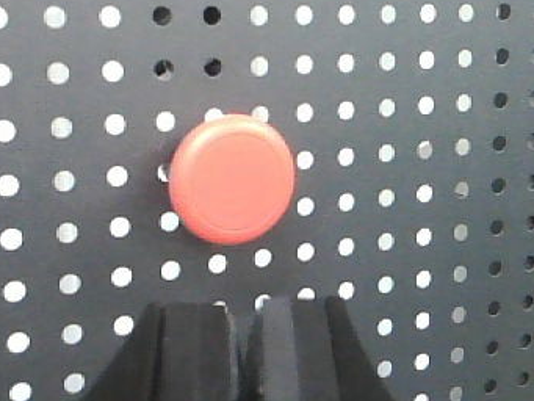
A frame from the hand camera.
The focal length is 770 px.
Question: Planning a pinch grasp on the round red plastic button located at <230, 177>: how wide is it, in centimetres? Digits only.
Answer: 3.9

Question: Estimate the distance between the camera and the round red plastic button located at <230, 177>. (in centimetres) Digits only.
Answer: 22.7

